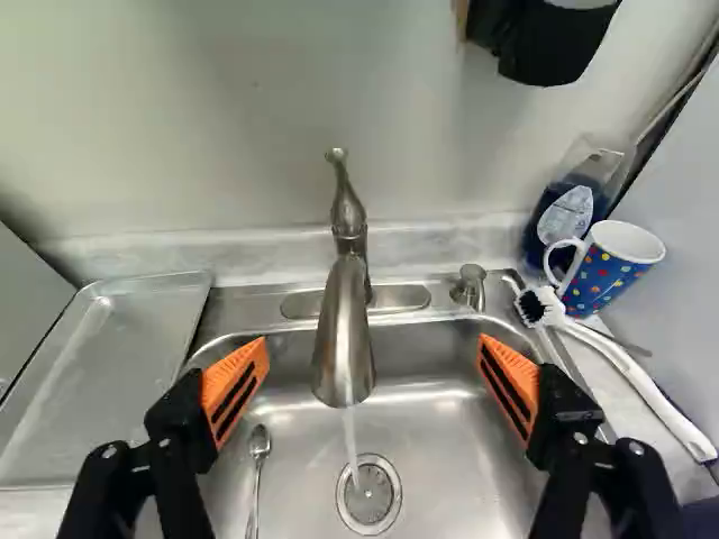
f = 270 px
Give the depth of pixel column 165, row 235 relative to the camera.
449 millimeters
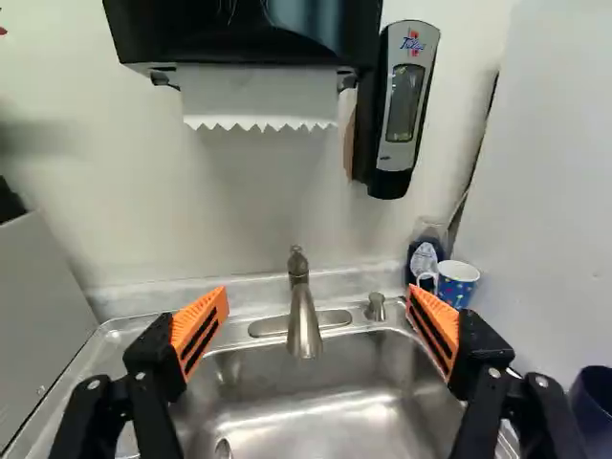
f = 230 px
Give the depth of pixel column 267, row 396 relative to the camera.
556 millimeters
